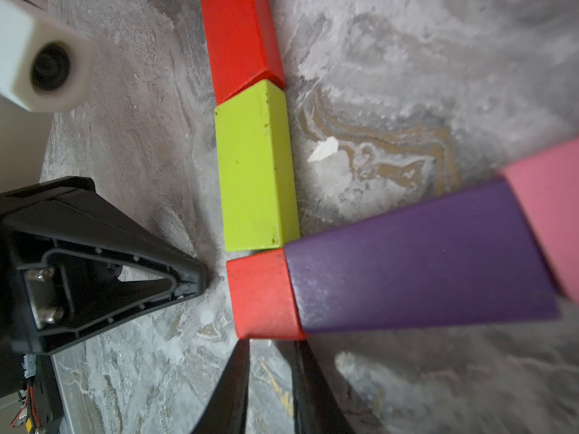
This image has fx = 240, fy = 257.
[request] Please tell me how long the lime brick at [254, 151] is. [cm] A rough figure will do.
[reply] 6 centimeters
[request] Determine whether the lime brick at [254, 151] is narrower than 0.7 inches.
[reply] No
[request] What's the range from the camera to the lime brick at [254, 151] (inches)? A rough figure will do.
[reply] 4 inches
